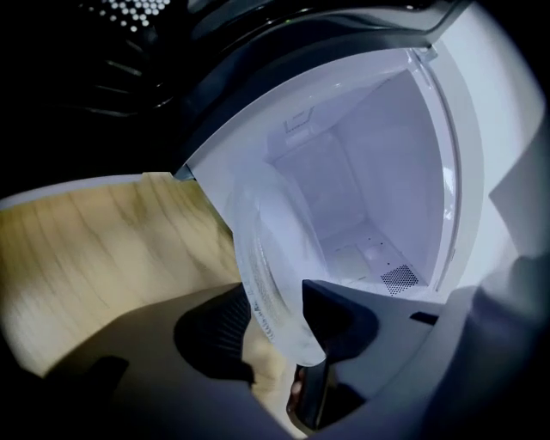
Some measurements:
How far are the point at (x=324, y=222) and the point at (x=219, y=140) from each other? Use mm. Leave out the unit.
342

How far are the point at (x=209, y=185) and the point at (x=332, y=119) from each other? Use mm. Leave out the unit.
268

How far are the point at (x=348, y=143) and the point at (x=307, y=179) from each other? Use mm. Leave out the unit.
134

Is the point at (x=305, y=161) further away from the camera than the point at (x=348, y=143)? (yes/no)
yes

